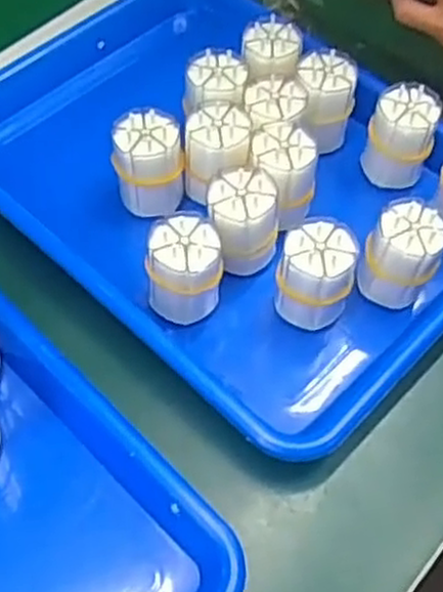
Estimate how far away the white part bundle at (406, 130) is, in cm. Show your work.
Opposite edges: (414, 82), (388, 189)
Actual size ~ 6.9 cm
Size in pixels = sqrt((414 - 388)**2 + (189 - 82)**2) = 110 px
Focal length ~ 790 px
Distance = focal length * actual size / size in pixels = 790 * 6.9 / 110 = 49.6 cm
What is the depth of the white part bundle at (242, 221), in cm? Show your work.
Opposite edges: (239, 167), (247, 276)
Actual size ~ 6.2 cm
Size in pixels = sqrt((247 - 239)**2 + (276 - 167)**2) = 109 px
Distance = focal length * actual size / size in pixels = 790 * 6.2 / 109 = 44.9 cm
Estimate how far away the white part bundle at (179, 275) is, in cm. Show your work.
Opposite edges: (183, 212), (183, 325)
Actual size ~ 6.2 cm
Size in pixels = 325 - 212 = 113 px
Distance = focal length * actual size / size in pixels = 790 * 6.2 / 113 = 43.3 cm
